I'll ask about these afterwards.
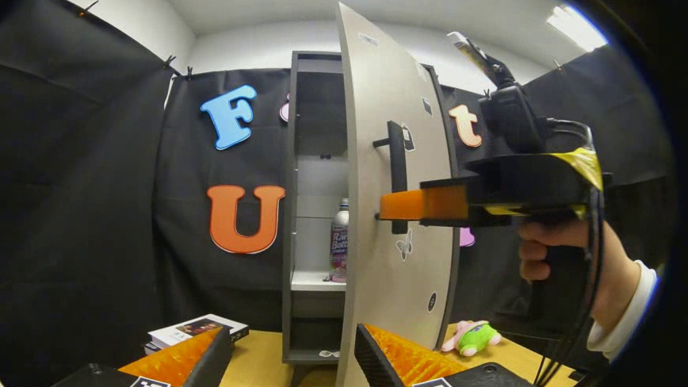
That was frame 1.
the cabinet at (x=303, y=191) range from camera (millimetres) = 747
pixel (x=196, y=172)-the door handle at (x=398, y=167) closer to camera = door handle at (x=398, y=167)
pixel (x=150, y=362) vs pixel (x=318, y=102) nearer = pixel (x=150, y=362)
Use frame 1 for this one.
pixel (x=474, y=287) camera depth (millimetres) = 966
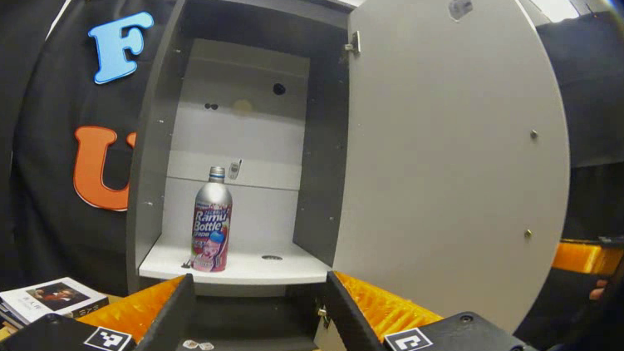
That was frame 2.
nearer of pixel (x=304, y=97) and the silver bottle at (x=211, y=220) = silver bottle at (x=211, y=220)
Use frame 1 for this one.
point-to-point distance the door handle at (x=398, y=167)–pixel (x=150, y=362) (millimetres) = 287
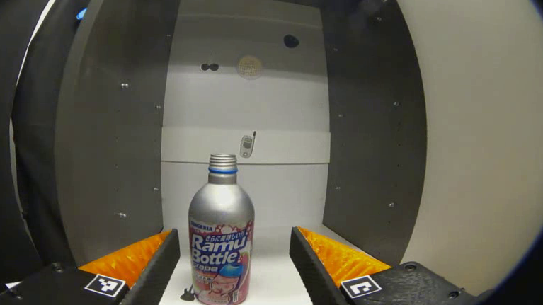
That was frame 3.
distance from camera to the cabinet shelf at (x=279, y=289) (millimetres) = 232
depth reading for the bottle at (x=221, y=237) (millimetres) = 165
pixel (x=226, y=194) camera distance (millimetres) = 172
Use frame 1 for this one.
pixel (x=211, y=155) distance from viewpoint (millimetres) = 929
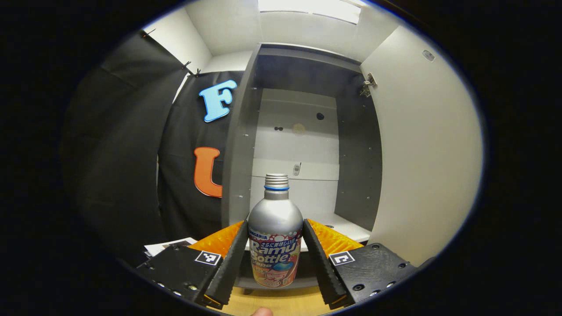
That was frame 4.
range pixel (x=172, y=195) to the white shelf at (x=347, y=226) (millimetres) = 858
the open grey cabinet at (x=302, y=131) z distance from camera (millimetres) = 538
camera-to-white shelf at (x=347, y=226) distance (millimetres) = 342
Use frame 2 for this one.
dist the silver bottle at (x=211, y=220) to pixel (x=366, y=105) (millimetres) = 326
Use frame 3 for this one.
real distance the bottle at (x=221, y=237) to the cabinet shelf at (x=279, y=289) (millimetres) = 143
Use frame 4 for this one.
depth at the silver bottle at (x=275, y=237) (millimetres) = 103
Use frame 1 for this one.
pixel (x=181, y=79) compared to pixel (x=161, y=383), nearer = pixel (x=161, y=383)
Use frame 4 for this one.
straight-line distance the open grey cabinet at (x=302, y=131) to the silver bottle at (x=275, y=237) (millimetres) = 488
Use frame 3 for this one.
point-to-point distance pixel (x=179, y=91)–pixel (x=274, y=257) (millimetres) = 370
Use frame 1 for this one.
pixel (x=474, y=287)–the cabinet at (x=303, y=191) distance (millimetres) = 885
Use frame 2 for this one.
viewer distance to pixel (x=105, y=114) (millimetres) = 639
